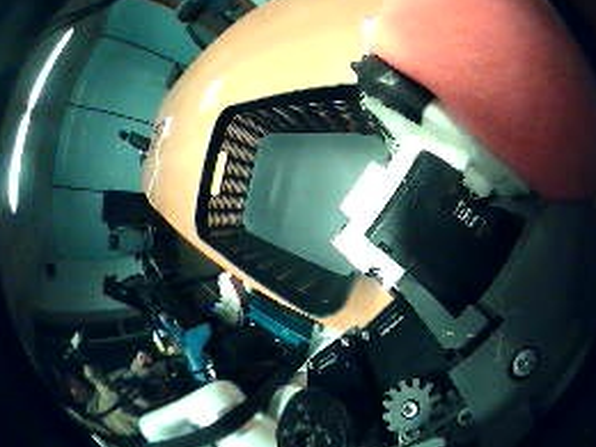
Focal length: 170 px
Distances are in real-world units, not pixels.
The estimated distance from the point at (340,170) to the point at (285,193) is 0.14 metres.
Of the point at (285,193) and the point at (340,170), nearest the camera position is the point at (340,170).
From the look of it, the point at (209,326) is 0.56 metres from the camera.
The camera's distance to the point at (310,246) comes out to 0.35 metres.
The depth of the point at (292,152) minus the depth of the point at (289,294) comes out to 0.14 metres.
